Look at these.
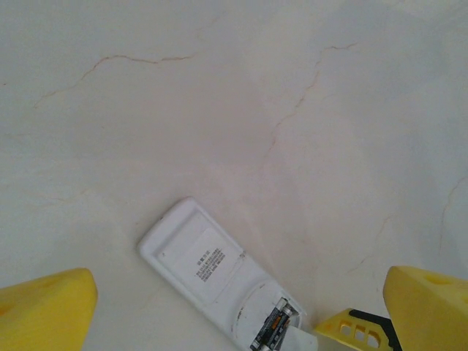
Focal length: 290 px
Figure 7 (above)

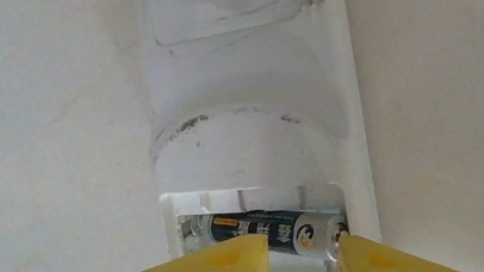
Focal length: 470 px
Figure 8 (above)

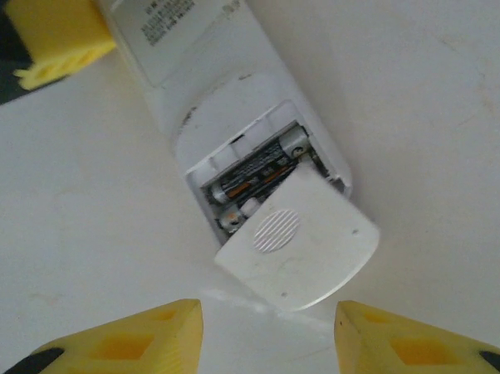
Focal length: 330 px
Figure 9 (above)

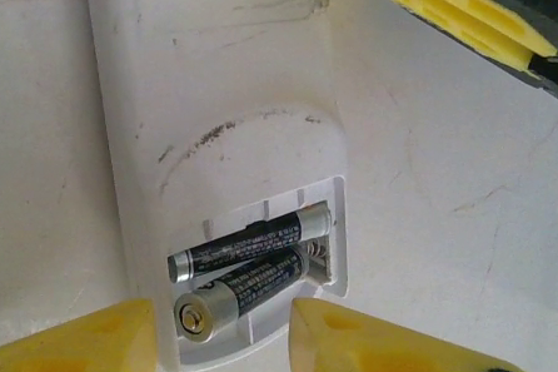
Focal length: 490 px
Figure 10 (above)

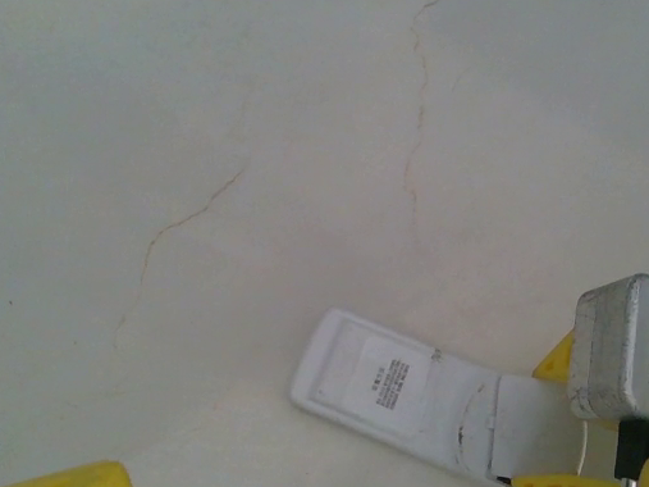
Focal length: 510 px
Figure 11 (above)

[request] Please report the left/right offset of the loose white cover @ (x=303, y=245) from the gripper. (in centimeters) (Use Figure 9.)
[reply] Right: 1.1cm.
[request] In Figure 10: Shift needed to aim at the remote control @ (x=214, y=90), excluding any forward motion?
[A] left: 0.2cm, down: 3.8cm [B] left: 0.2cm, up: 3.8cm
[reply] B
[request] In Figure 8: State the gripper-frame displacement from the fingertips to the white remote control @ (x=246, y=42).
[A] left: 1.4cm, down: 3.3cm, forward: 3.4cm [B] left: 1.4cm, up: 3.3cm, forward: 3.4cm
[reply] B
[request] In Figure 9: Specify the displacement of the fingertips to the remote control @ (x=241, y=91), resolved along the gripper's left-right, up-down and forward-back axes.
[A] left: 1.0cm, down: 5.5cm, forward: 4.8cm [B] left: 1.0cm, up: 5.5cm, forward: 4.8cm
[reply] B
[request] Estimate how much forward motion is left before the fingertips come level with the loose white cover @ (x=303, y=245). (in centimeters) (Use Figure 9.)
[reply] 1.9cm.
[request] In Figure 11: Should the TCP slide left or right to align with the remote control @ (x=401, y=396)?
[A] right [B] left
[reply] A
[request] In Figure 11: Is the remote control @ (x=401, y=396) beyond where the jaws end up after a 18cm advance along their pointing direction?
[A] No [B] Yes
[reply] A
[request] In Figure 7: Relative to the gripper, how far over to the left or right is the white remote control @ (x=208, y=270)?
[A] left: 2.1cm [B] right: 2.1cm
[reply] A
